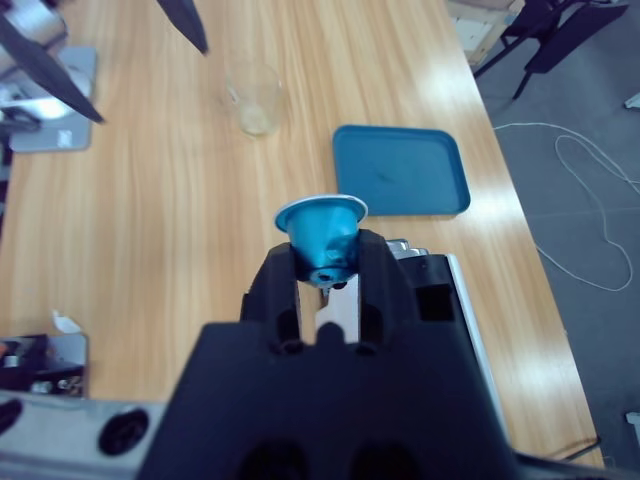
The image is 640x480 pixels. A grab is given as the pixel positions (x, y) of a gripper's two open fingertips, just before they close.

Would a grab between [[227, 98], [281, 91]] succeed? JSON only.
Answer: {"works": true}

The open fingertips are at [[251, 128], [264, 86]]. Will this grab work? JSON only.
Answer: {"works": false, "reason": "finger_hits_object"}

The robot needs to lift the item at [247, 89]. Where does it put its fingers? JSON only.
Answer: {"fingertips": [[226, 96], [281, 92]]}

